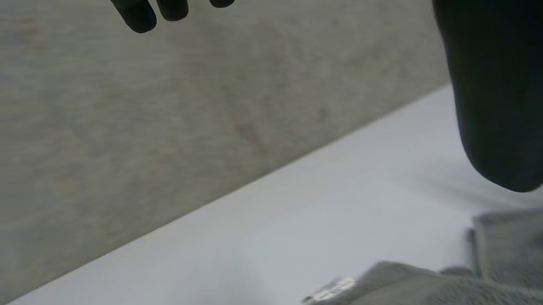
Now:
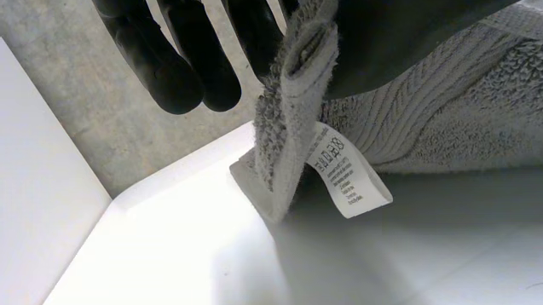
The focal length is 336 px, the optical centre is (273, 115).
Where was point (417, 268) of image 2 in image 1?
out of view
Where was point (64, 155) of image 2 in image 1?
out of view
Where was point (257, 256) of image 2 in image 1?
out of view
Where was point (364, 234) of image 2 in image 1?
out of view
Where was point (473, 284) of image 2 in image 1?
out of view
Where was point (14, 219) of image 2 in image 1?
out of view
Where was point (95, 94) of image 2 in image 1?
out of view
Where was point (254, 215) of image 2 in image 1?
out of view
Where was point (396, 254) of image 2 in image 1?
out of view
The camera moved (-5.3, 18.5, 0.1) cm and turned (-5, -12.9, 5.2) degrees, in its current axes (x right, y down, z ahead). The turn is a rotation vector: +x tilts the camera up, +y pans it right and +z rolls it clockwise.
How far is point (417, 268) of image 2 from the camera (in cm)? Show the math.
In image 1: out of view, so can't triangulate
Depth ≈ 16.7 cm
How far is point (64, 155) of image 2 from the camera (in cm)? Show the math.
In image 1: out of view, so can't triangulate
Depth ≈ 55.8 cm
